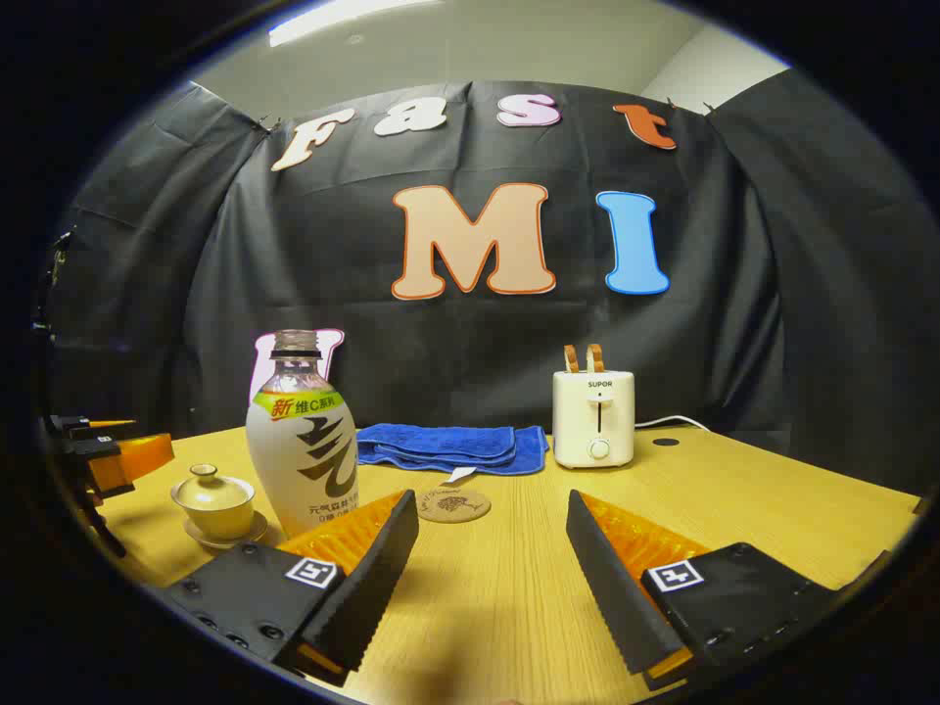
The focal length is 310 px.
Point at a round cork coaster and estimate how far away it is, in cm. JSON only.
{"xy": [452, 506], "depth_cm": 35.7}
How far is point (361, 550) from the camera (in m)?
0.083
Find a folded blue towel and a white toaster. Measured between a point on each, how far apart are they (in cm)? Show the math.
Folded blue towel: pixel (450, 445), depth ≈ 57.5 cm
White toaster: pixel (592, 415), depth ≈ 44.4 cm
Difference in the image plane ≈ 24.8 cm
Depth difference = 57.5 - 44.4 = 13.1 cm
Total distance = sqrt(difference in the image plane^2 + depth difference^2) = sqrt(24.8^2 + 13.1^2) = 28.0 cm
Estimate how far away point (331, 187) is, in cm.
66.1
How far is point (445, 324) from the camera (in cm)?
73.4
